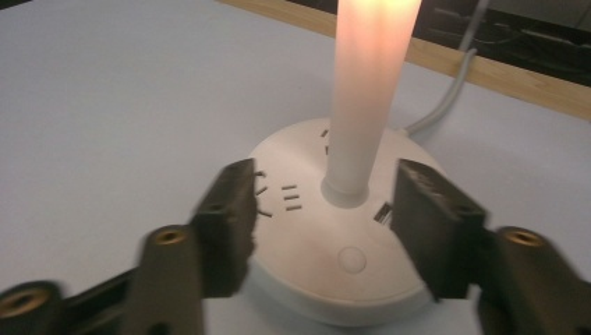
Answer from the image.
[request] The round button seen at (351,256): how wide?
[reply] about 12 millimetres
